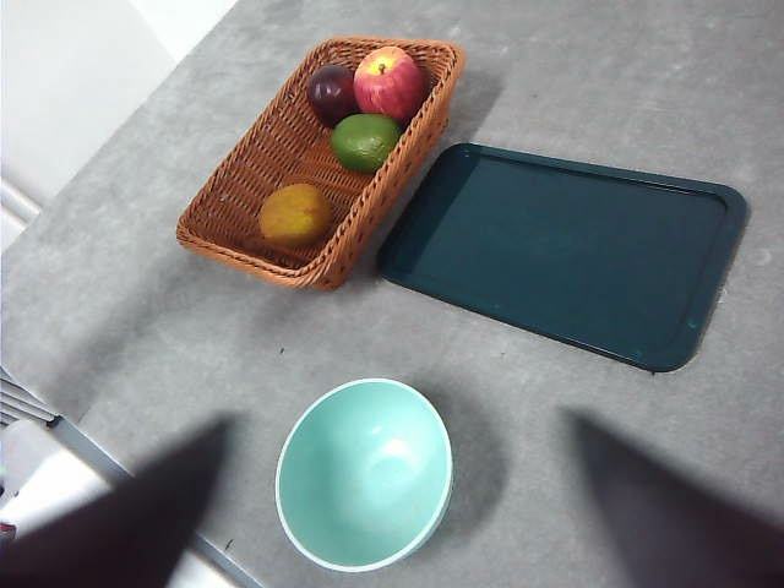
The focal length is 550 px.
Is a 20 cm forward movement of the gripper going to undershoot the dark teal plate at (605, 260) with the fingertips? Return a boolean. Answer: true
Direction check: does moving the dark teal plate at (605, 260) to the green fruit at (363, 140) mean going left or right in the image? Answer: left
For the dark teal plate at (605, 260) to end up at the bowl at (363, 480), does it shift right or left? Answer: left
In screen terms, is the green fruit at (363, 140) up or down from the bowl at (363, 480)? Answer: up
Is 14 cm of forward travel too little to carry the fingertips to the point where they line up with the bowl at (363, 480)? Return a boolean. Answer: true
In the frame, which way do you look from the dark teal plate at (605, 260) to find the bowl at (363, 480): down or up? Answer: down
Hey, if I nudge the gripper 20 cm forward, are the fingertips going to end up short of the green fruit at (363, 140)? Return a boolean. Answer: true
